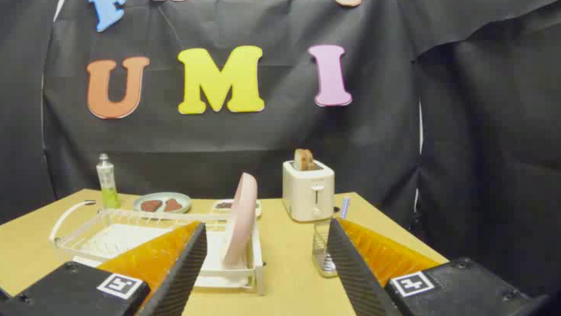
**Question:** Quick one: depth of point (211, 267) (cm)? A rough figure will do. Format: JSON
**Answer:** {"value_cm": 43}

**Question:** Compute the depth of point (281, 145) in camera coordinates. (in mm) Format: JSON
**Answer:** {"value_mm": 995}

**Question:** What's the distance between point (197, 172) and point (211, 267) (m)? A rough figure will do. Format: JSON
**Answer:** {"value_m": 0.59}

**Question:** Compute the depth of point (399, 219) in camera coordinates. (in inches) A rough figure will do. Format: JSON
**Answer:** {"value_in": 43}

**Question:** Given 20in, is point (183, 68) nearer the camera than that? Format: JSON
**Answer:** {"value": false}

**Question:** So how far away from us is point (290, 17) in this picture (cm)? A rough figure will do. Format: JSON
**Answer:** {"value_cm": 94}

